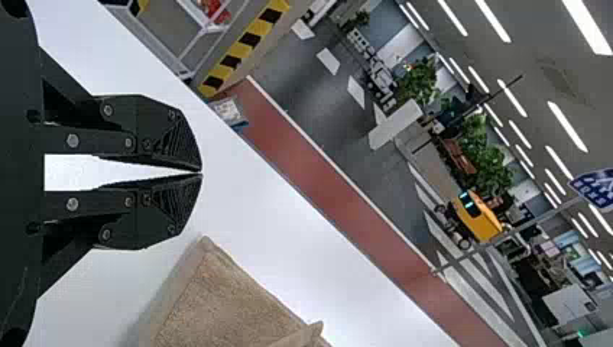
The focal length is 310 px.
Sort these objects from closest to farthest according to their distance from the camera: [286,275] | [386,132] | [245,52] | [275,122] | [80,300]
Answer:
[80,300], [286,275], [245,52], [275,122], [386,132]

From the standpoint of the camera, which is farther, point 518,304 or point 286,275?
point 518,304

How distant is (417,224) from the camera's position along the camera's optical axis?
416.8cm

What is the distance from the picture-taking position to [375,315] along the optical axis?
46.5cm

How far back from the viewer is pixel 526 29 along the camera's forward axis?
4.591m

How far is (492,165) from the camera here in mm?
8950

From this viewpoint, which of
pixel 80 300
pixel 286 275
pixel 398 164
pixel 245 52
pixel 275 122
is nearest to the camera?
pixel 80 300

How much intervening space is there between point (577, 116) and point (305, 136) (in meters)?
5.032

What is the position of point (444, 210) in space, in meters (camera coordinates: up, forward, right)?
(-0.743, 6.079, 2.685)

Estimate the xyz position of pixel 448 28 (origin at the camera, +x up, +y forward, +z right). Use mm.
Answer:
(3814, 8221, 3763)

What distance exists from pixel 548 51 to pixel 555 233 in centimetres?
646.6

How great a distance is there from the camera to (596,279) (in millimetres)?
7951

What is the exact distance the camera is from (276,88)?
3338 millimetres

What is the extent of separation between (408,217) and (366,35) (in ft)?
23.117

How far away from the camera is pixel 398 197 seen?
4.318 m

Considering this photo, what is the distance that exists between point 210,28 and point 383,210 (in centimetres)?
260.0

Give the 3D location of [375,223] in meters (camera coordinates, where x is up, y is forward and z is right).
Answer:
(-0.501, 3.067, 0.670)

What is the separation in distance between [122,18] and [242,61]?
705mm

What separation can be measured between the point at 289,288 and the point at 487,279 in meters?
6.032

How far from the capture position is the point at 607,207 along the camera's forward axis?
8.231 feet

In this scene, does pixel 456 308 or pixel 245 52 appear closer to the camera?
pixel 245 52

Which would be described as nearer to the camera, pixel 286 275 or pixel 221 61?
pixel 286 275

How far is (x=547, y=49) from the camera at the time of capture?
446.2cm
